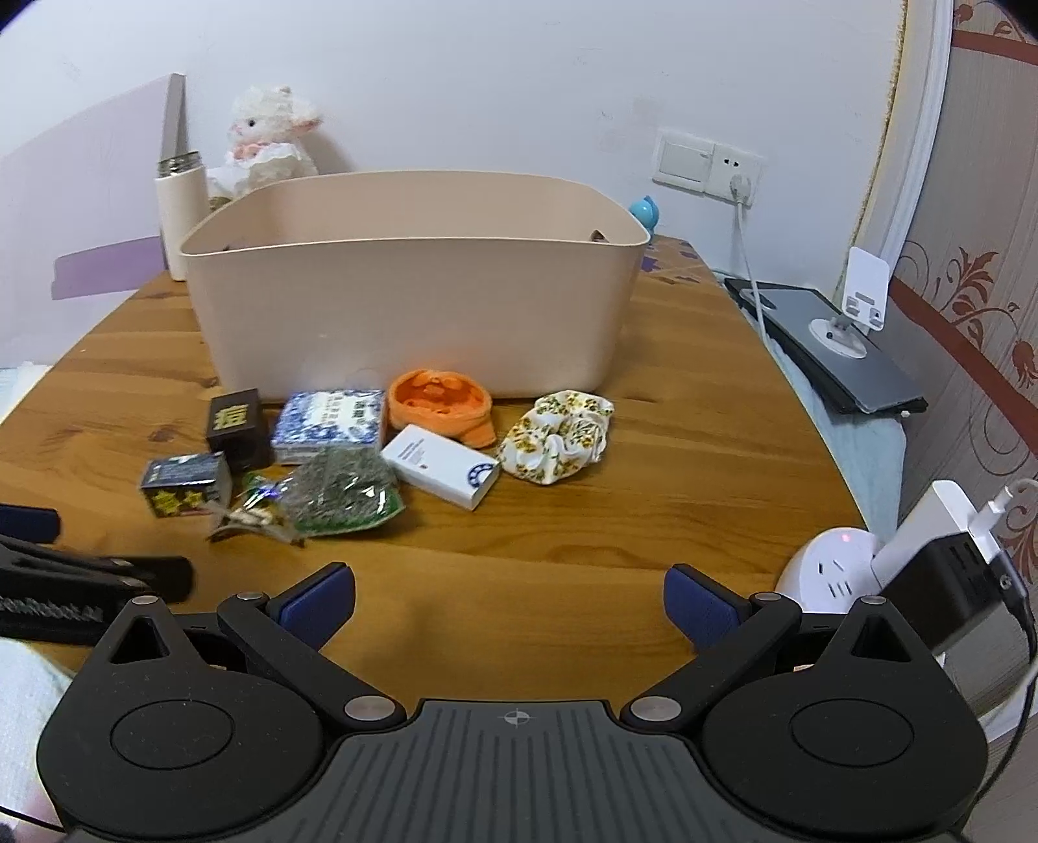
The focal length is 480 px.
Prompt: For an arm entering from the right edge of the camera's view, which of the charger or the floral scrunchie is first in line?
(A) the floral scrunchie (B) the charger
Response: (B)

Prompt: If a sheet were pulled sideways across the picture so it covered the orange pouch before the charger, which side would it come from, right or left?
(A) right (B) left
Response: (B)

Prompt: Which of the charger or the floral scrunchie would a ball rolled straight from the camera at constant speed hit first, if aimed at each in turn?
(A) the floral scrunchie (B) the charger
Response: (B)

